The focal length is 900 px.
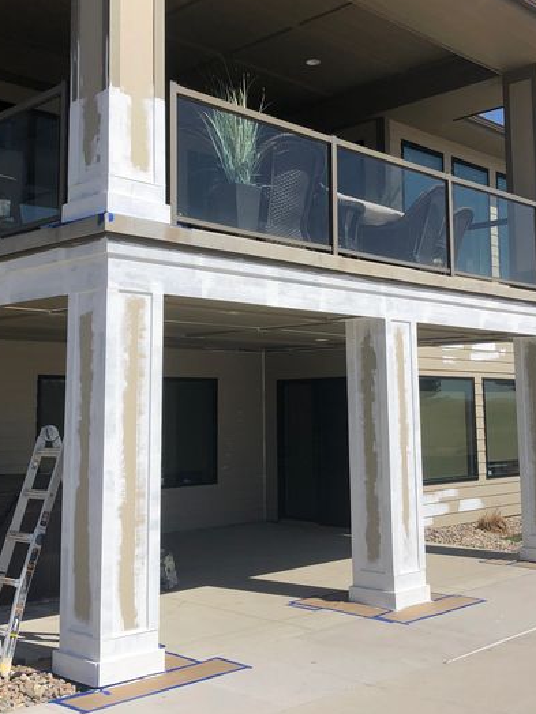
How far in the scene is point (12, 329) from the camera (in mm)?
9247

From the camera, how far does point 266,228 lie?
284 inches

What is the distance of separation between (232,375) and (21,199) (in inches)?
266

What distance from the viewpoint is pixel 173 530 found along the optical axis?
12.5 meters

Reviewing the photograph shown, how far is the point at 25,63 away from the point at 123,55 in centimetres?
466

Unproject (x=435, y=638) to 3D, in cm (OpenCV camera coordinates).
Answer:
(133, 222, 717)

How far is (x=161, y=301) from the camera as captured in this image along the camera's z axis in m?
6.26

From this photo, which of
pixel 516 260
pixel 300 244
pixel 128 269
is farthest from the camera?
pixel 516 260

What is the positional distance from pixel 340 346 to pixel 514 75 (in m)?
4.19

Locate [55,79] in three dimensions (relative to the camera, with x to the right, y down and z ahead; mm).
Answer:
(-2555, -3333, 10666)

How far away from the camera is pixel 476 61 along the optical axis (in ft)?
34.0

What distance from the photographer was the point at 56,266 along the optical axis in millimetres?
6410

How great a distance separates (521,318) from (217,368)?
4.86 m

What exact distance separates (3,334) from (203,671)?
490 centimetres

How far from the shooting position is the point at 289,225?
24.4ft

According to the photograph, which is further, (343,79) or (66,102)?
(343,79)

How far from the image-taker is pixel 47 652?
6.81 meters

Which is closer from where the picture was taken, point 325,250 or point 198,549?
point 325,250

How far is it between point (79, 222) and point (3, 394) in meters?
4.89

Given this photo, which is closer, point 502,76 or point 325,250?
point 325,250

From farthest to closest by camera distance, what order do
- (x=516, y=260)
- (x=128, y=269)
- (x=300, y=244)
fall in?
1. (x=516, y=260)
2. (x=300, y=244)
3. (x=128, y=269)

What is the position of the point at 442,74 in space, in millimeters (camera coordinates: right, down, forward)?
(2209, -3579, 11150)

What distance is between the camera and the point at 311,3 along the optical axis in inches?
364
